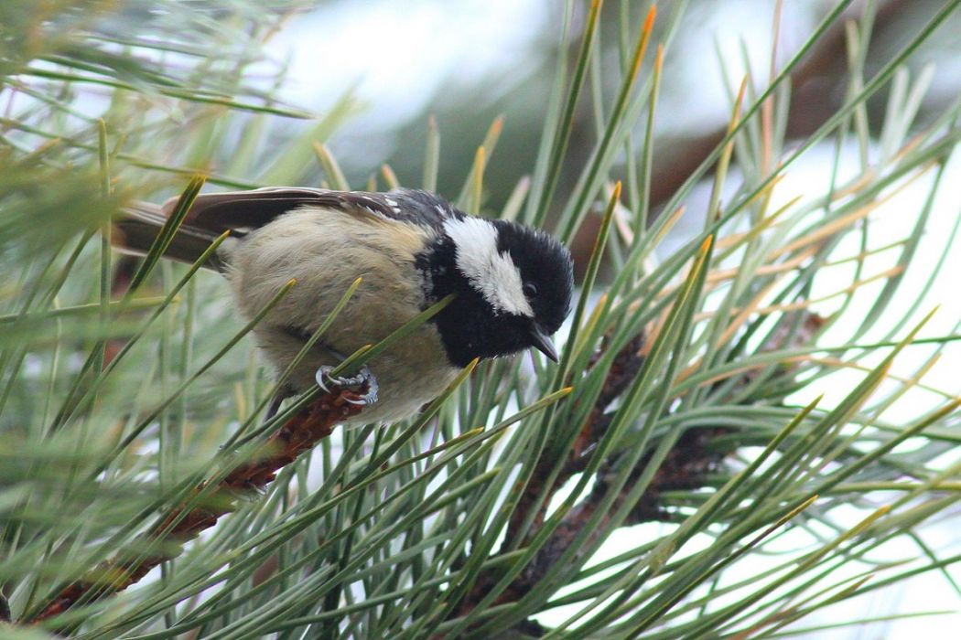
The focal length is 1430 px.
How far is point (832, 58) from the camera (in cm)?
40.2
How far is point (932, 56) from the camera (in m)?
0.407
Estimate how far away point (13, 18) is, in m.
0.194
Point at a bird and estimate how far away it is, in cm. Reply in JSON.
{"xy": [388, 294], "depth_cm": 30.2}
